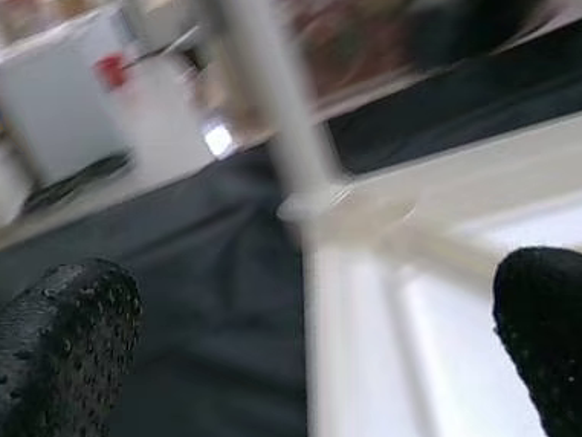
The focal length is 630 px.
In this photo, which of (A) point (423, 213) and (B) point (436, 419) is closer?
(B) point (436, 419)

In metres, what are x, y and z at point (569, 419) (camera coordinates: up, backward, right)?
(-0.026, -0.082, 0.036)

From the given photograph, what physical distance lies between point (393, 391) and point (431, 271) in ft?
0.330

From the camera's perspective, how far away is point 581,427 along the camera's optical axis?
0.260 feet

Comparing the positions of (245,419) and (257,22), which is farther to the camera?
(257,22)

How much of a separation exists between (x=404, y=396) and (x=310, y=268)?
0.511 ft

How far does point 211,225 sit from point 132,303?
544mm

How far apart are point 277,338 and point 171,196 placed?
14.61 inches

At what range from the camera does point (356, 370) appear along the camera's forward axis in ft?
1.156

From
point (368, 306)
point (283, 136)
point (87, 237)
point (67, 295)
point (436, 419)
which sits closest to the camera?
point (67, 295)

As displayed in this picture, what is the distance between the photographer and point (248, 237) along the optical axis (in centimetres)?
58.6

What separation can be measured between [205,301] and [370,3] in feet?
1.639

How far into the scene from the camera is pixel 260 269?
52.3cm

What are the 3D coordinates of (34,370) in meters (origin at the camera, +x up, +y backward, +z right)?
(-0.016, -0.066, -0.028)

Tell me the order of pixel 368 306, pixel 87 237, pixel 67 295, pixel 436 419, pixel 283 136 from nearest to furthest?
1. pixel 67 295
2. pixel 436 419
3. pixel 368 306
4. pixel 283 136
5. pixel 87 237

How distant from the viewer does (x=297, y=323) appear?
1.437 ft

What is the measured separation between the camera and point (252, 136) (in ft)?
2.857

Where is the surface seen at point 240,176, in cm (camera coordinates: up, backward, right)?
(5.0, -73.5, -6.1)

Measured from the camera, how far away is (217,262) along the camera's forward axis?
0.566m

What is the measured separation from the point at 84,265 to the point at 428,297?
317mm

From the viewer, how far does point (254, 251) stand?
0.558 meters

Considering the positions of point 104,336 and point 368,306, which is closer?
point 104,336

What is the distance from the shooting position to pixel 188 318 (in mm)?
495
